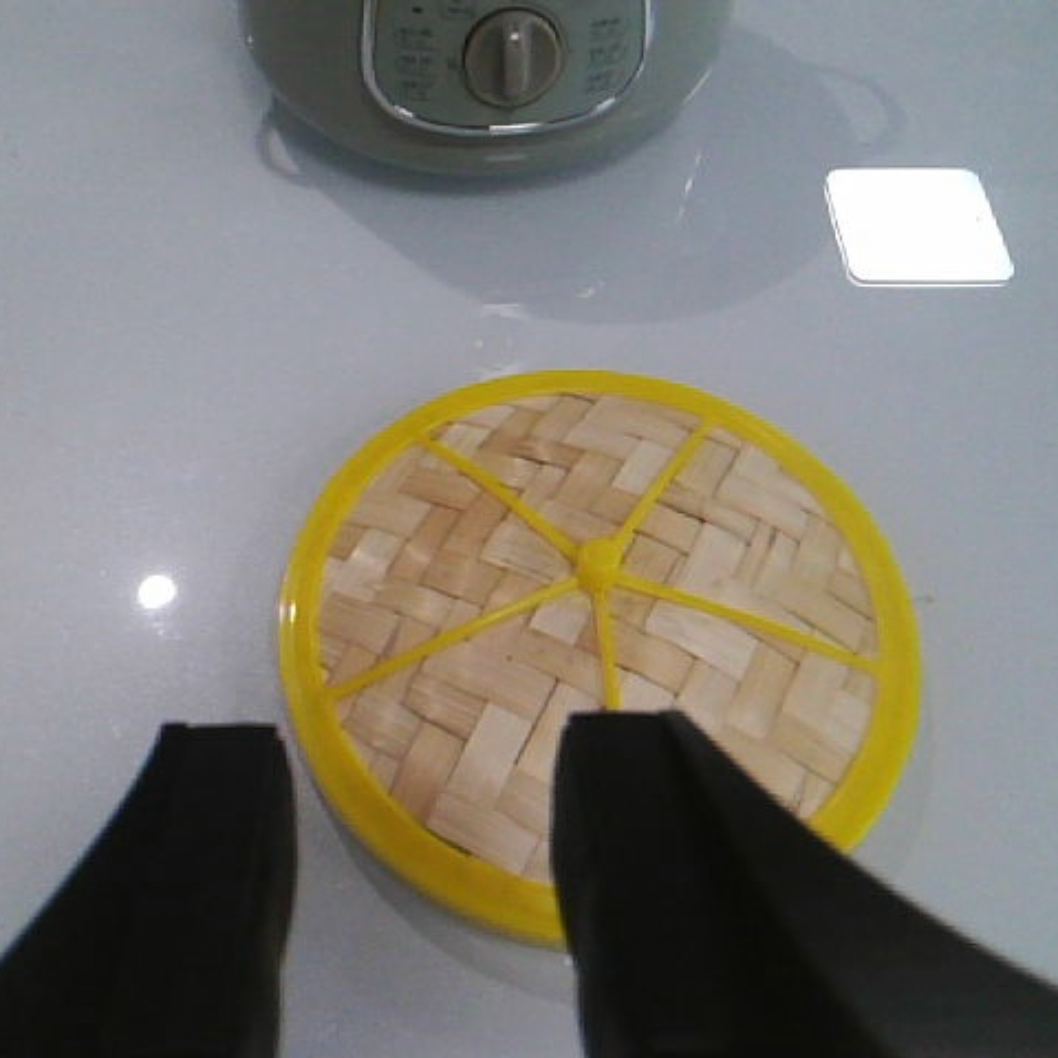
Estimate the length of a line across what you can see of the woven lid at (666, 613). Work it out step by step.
True span: about 22.2 cm
Endpoints: (297, 735), (884, 542)
Span in the image = sqrt((884 - 297)^2 + (735 - 542)^2) = 618 px
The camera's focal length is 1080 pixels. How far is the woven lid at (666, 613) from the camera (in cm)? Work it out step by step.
Depth = focal length * true span / span in the image = 1080 * 22.2 / 618 = 38.8 cm
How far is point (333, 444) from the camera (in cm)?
45.2
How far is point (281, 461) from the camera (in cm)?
44.8
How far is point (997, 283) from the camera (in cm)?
49.6
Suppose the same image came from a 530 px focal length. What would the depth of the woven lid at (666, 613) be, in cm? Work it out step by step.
Depth = focal length * true span / span in the image = 530 * 22.2 / 618 = 19.0 cm
